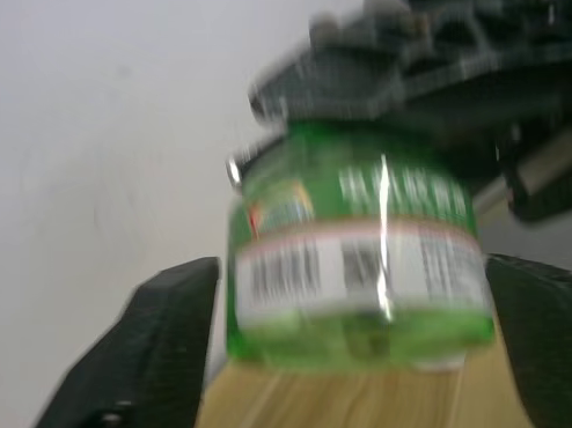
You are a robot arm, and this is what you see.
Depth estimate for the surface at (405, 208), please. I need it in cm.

approx. 8.3 cm

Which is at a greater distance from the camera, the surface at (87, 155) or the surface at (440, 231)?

the surface at (87, 155)

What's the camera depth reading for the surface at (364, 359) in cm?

approx. 8.1 cm

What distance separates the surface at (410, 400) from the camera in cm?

approx. 36.9 cm

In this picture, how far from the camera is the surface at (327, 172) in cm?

approx. 8.5 cm

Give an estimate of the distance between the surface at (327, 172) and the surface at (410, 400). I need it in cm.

approx. 34.2 cm

